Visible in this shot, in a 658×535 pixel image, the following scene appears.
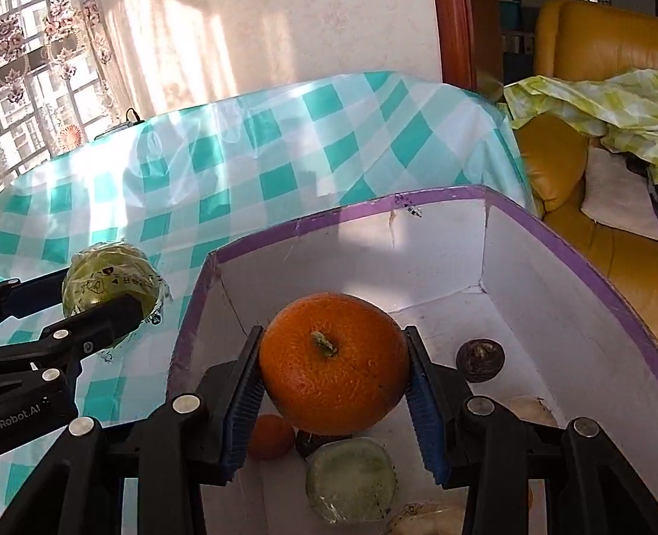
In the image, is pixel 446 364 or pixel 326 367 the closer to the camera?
pixel 326 367

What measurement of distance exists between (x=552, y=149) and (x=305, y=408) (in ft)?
3.055

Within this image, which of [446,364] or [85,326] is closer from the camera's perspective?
[85,326]

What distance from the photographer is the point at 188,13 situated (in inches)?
34.40

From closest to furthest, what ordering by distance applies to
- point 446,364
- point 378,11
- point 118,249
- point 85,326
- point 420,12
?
point 85,326 → point 118,249 → point 446,364 → point 420,12 → point 378,11

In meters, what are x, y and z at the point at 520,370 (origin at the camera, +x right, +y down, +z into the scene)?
(0.160, 0.088, 0.266)

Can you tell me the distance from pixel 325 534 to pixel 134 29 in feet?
4.243

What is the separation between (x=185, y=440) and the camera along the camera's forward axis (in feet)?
0.217

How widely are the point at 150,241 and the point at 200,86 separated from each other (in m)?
0.737

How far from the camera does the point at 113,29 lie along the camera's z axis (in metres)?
0.918

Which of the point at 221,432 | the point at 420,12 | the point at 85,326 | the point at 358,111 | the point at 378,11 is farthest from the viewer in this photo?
the point at 378,11

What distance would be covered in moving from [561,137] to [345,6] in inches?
26.10

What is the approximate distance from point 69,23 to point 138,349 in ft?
4.320

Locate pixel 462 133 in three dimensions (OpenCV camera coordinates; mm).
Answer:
(135, -134, 329)

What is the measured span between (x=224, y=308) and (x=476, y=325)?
221mm

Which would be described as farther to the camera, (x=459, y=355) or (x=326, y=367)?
(x=459, y=355)

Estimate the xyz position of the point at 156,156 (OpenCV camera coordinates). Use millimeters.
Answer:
(-315, -199, 583)

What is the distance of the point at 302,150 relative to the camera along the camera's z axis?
1.843ft

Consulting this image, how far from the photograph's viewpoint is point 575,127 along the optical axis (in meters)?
0.848

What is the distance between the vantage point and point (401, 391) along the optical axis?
9.6 cm

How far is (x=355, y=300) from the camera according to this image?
0.344ft

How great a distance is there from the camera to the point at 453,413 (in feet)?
0.241

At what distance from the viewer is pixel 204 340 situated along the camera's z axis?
0.229 meters
